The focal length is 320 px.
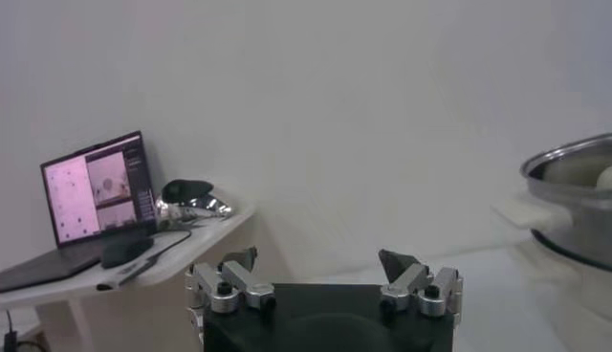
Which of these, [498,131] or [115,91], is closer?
[498,131]

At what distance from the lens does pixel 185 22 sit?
763mm

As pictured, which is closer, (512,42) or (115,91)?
(512,42)

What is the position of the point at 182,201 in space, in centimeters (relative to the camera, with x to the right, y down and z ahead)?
(-29.6, 5.6, 73.9)

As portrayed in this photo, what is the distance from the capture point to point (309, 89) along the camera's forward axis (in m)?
0.712

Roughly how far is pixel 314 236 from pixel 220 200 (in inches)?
9.51

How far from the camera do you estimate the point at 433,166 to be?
26.37 inches

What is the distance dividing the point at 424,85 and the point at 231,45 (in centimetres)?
44.8

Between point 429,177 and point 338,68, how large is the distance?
309mm

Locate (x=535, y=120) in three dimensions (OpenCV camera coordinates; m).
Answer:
(0.444, -0.112, 0.608)

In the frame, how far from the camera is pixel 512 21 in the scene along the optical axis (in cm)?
59.2

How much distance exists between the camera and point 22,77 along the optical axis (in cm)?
91.7

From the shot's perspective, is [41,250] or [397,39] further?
[41,250]

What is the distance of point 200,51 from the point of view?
76.5cm

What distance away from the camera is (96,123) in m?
0.879

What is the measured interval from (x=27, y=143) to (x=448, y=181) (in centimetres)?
120.0

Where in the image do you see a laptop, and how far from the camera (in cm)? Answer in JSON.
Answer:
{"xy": [96, 187], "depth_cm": 86.5}

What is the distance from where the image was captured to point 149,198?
2.674 feet
